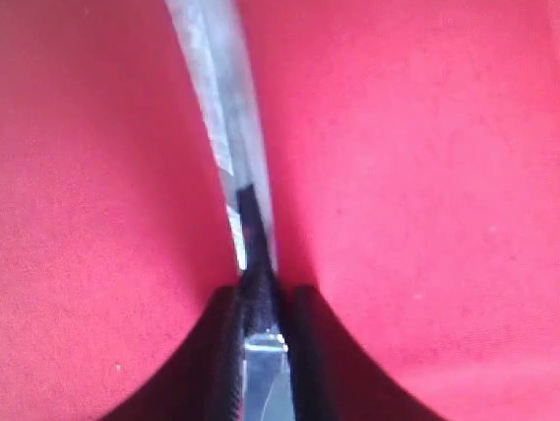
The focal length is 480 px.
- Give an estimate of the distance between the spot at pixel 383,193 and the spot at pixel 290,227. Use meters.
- 0.021 meters
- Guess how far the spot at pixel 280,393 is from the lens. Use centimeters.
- 11.7 centimeters
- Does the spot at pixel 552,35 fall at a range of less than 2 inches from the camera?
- no
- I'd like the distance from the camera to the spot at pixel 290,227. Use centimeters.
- 10.5 centimeters
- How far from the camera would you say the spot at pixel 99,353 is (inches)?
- 4.7 inches
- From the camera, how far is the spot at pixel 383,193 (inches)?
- 4.0 inches
